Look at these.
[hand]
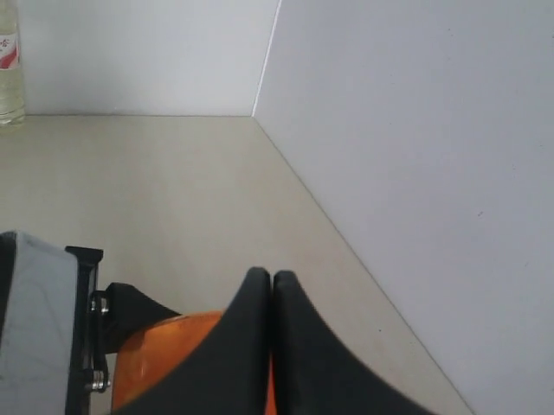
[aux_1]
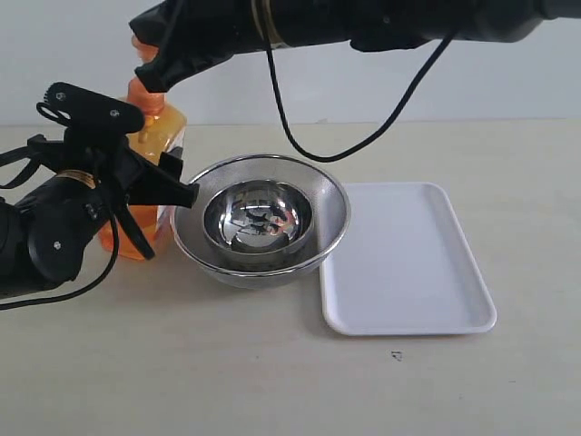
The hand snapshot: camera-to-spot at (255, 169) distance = 674 millimetres.
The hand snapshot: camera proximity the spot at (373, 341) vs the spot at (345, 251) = The spot at (373, 341).
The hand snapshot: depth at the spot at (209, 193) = 599 millimetres.
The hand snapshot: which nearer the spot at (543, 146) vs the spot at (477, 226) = The spot at (543, 146).
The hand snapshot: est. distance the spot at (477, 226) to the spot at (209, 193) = 341 millimetres.
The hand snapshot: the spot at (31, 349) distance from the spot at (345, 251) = 446 millimetres.
